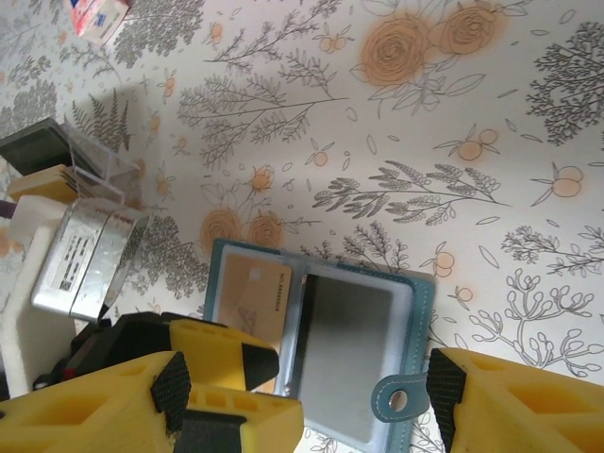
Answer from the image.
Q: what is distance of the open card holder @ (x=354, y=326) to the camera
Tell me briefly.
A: 8.3 inches.
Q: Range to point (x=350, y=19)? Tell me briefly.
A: Roughly 9.3 inches from the viewpoint.
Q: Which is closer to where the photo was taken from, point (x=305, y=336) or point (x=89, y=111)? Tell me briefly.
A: Should be point (x=305, y=336).
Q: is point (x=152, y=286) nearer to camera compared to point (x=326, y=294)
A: no
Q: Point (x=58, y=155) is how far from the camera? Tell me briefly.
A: Point (x=58, y=155) sits about 11.3 inches away.
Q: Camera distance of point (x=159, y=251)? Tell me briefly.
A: Close to 12.2 inches.
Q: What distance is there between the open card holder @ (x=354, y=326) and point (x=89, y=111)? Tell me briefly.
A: Around 13.8 inches, point to point.
